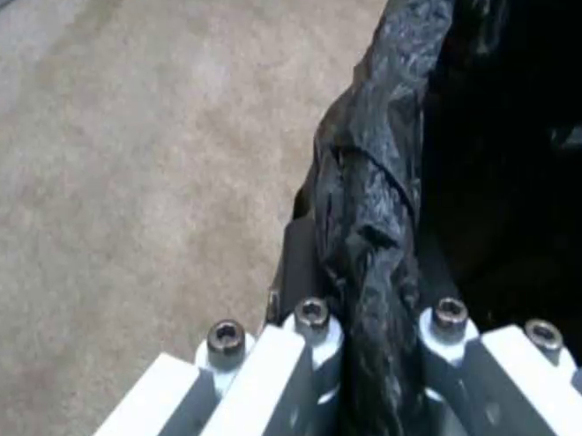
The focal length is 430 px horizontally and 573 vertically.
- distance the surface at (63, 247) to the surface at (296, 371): 48.4 centimeters
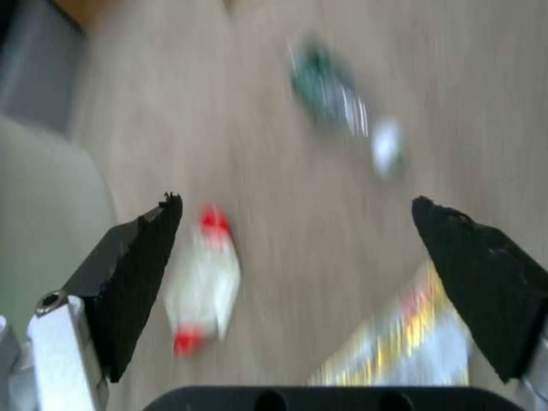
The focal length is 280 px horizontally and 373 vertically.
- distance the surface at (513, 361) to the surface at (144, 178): 57.9 centimeters
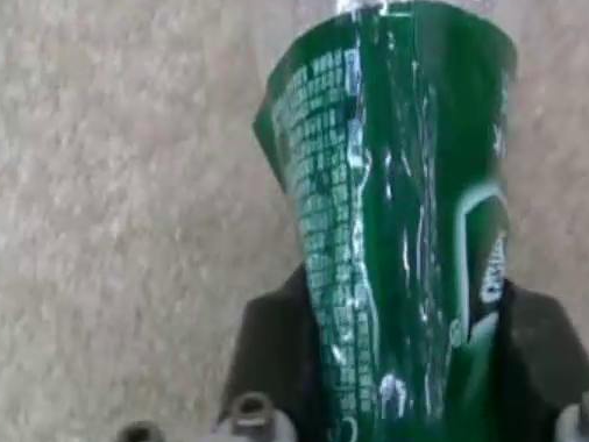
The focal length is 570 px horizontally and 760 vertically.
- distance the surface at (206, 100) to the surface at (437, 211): 8.5 centimeters
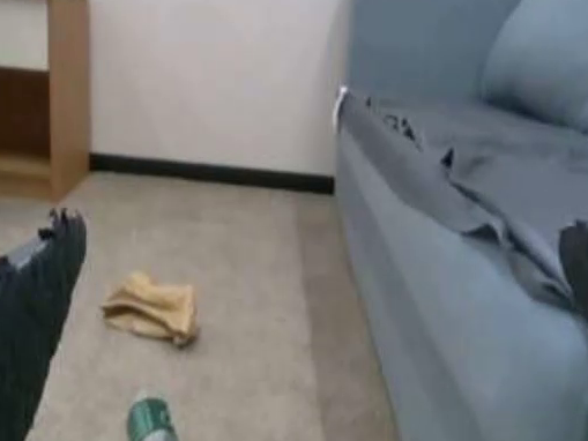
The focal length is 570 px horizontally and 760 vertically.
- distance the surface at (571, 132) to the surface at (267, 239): 73.5 centimeters
